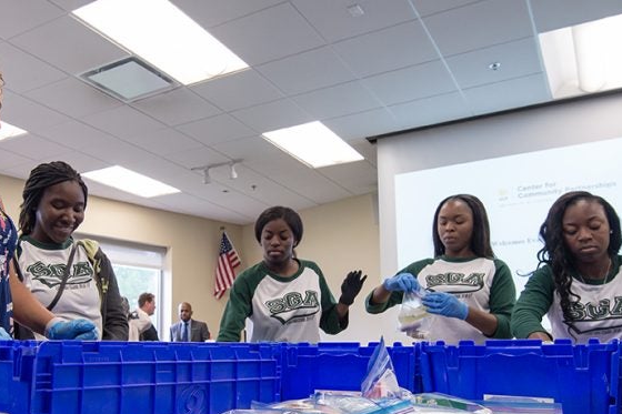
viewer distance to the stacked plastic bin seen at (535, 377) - 1.94 metres
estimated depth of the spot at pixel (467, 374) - 2.03 metres
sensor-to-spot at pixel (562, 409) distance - 1.89 metres
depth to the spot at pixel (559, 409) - 1.85 metres
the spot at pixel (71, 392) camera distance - 1.71 metres
